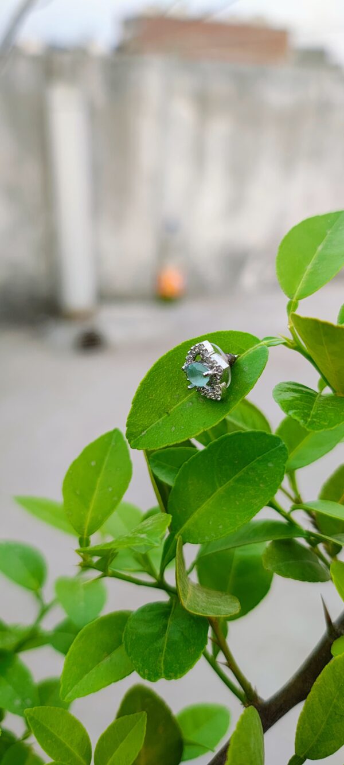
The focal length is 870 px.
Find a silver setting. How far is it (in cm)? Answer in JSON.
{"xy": [212, 367], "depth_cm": 24.7}
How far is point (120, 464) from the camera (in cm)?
29.7
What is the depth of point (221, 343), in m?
0.266
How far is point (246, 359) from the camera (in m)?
0.262
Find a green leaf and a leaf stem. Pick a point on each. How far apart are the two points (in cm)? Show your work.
Green leaf: pixel (183, 405), depth ≈ 25.6 cm
Leaf stem: pixel (233, 662), depth ≈ 30.5 cm
Difference in the image plane ≈ 9.3 cm
Depth difference = 30.5 - 25.6 = 4.9 cm
Distance = sqrt(difference in the image plane^2 + depth difference^2) = sqrt(9.3^2 + 4.9^2) = 10.5 cm
